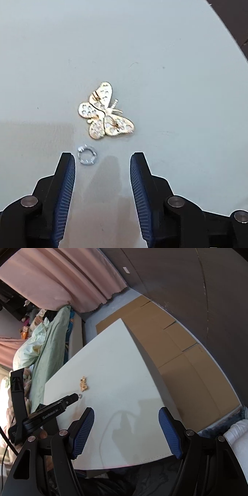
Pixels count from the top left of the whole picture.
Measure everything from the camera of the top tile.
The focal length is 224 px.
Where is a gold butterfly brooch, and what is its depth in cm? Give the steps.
Pixel: (105, 115)
Edge pixels: (91, 94), (115, 136)
Apparent span = √((115 − 91)² + (136 − 94)²) = 48 px
True span ≈ 3.5 cm
Distance = focal length × true span / apparent span = 224 × 3.5 / 48 = 16.3 cm
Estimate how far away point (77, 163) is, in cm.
14.8
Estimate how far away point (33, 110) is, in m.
0.16
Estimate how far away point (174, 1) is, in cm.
22.4
